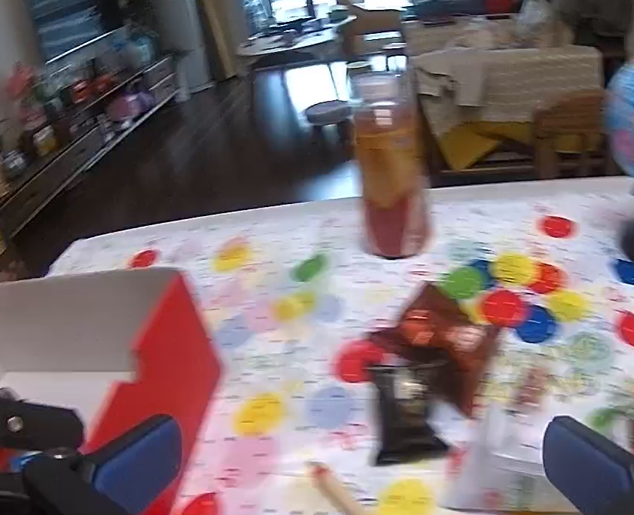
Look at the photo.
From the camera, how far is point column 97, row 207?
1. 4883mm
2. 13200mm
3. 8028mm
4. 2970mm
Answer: 4.
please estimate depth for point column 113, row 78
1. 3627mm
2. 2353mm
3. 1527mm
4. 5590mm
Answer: 1.
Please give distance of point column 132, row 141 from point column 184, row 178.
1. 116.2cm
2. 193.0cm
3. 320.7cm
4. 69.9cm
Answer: 1.
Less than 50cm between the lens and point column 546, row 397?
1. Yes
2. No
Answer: 1.
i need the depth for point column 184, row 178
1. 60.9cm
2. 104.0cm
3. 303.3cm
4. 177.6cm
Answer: 3.
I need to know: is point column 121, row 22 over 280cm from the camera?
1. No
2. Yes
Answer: 2.
